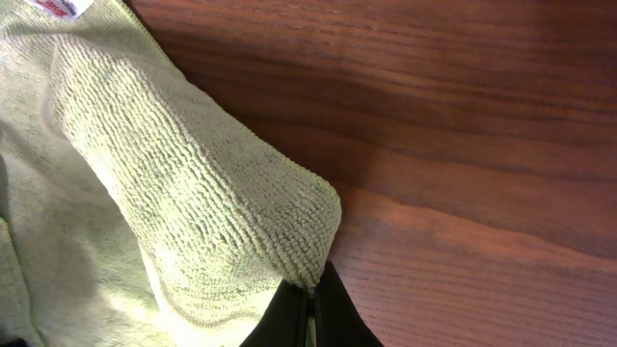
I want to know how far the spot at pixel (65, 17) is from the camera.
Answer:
7 inches from the camera.
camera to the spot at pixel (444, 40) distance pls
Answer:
It's about 6 inches away.
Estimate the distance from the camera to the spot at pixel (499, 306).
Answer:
It's roughly 6 inches from the lens.
